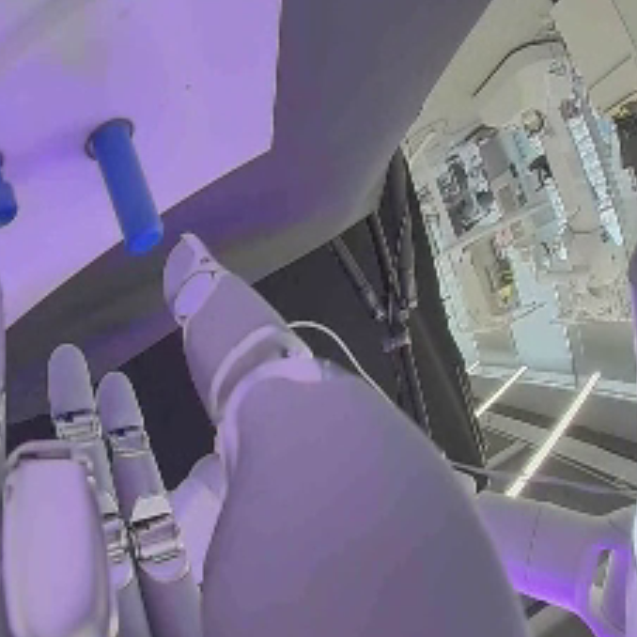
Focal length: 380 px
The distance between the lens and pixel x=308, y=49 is 0.18m.
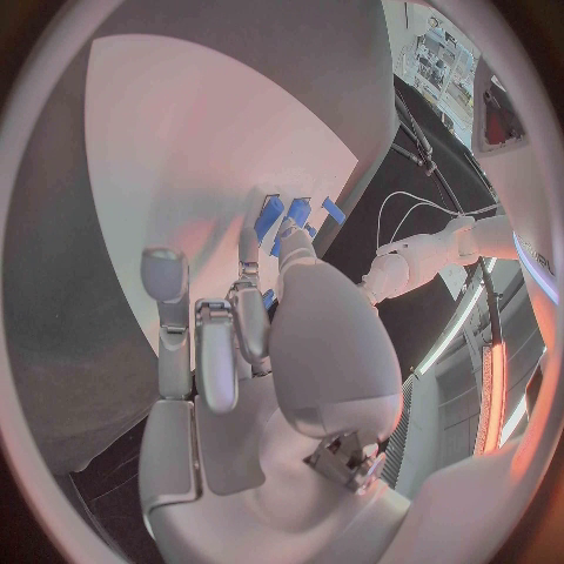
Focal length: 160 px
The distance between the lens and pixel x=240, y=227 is 0.14m.
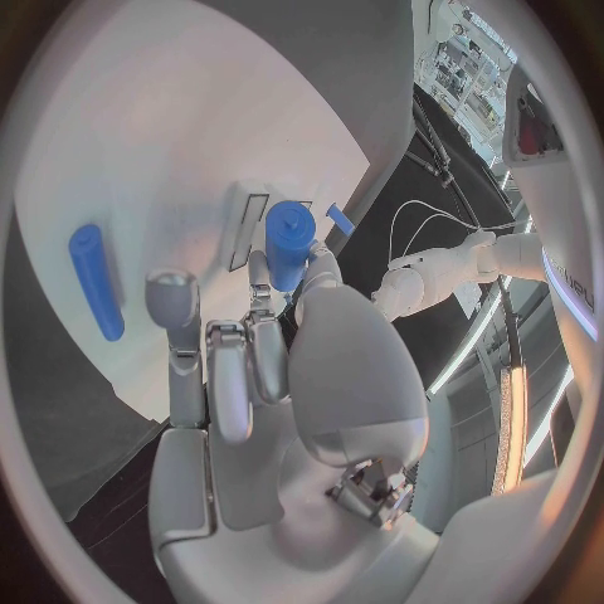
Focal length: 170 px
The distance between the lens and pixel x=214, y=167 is 0.07m.
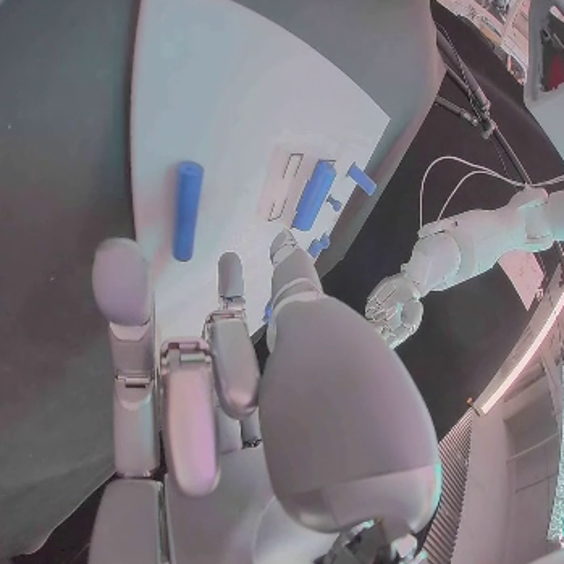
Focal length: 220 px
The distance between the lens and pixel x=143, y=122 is 0.07m.
